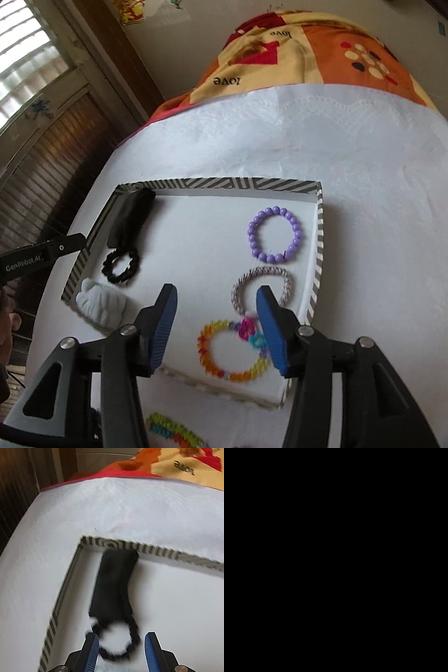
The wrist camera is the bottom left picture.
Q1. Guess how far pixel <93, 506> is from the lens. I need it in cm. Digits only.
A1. 32.2

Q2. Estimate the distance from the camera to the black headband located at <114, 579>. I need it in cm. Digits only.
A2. 21.8

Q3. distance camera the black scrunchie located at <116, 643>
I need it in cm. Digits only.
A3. 19.7

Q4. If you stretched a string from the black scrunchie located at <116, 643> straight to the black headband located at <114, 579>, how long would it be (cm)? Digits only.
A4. 8.2

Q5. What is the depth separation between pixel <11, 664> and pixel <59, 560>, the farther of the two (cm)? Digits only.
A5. 9.6

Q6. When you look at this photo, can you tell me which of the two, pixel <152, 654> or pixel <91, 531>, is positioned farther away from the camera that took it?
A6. pixel <91, 531>

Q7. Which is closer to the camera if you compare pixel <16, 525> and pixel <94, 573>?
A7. pixel <94, 573>

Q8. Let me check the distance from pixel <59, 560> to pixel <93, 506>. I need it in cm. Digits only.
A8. 12.5

